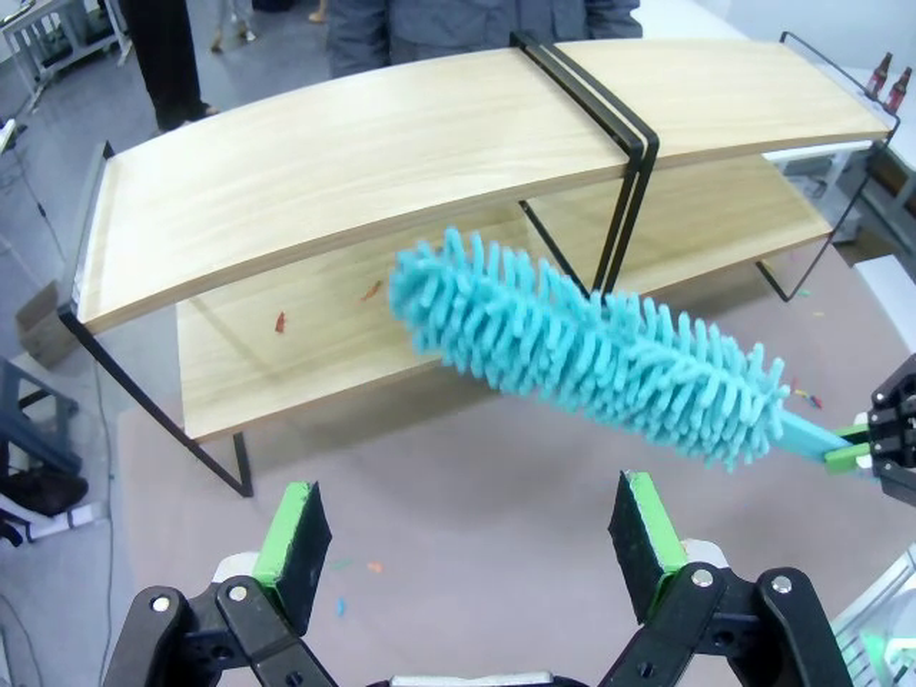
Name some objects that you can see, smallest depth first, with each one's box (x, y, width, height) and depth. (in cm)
wooden shelf: [79, 40, 807, 292], 33.2 cm
wooden shelf: [177, 156, 652, 283], 48.1 cm
dark blue stool: [0, 358, 82, 117], 122.3 cm
cardboard box: [16, 282, 61, 87], 142.6 cm

